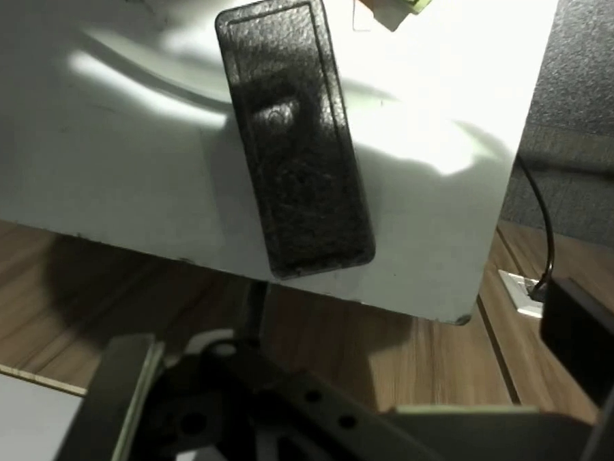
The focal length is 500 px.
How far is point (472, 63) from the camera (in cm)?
23.6
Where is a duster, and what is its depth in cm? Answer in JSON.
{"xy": [299, 150], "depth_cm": 22.3}
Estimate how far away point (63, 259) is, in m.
0.56
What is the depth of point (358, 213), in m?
0.22
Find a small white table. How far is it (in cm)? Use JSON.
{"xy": [89, 164], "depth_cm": 26.6}
